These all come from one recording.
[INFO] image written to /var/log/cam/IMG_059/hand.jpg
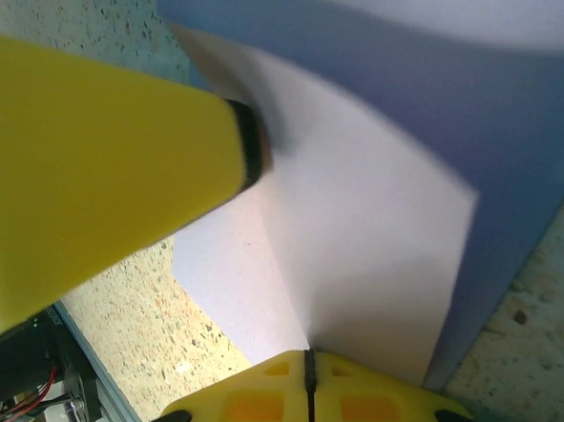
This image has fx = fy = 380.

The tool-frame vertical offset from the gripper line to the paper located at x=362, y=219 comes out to 4.2cm up.
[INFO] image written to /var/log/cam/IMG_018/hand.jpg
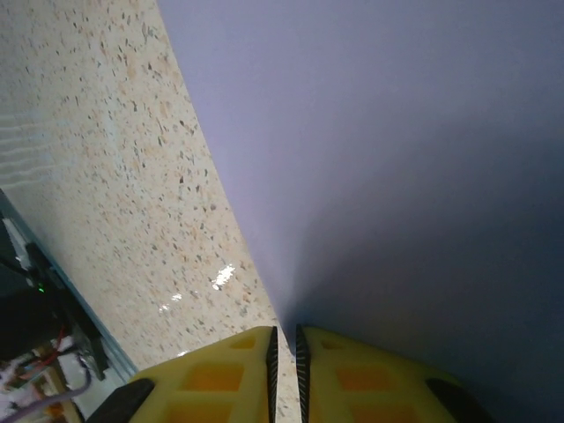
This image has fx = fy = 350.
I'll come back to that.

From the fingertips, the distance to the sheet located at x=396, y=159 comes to 5.8cm.
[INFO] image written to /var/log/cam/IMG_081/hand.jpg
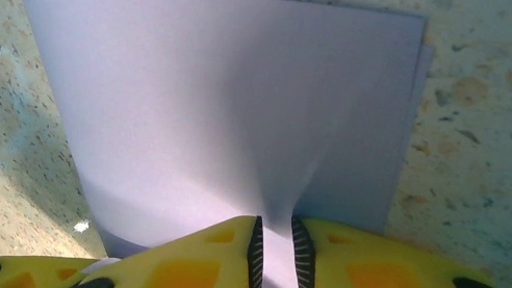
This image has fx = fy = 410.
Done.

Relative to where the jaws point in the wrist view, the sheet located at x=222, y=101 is 3.2cm up.
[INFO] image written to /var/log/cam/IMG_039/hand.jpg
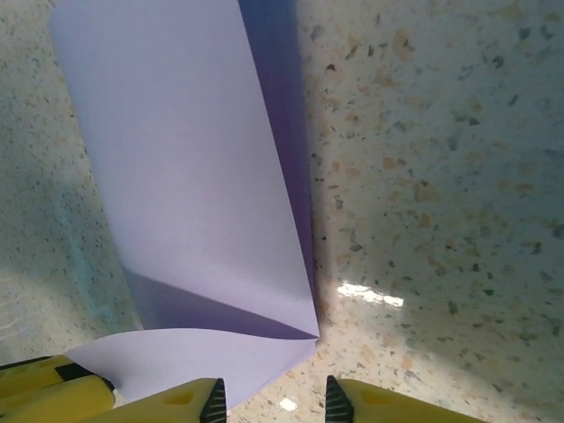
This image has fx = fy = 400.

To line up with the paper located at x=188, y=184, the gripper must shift left.
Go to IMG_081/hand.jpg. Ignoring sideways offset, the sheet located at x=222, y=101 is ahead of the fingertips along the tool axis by 0.5cm.
